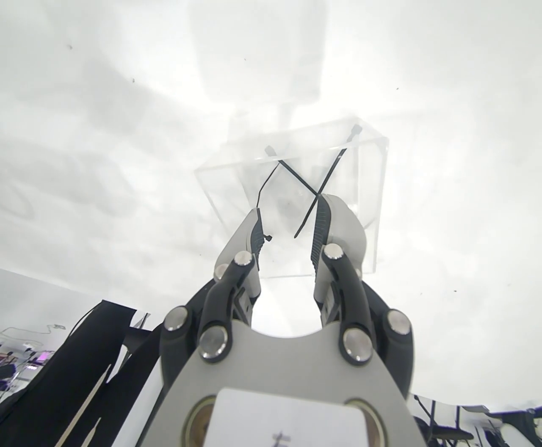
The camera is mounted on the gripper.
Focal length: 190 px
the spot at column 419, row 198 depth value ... 14 centimetres
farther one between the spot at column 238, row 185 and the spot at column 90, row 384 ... the spot at column 90, row 384
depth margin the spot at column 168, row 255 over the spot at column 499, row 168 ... 8 centimetres
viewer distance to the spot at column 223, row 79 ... 11 centimetres
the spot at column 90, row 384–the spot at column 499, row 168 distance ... 97 centimetres
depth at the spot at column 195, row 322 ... 7 centimetres
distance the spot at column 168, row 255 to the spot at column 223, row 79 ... 18 centimetres
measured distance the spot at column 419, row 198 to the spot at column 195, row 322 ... 16 centimetres
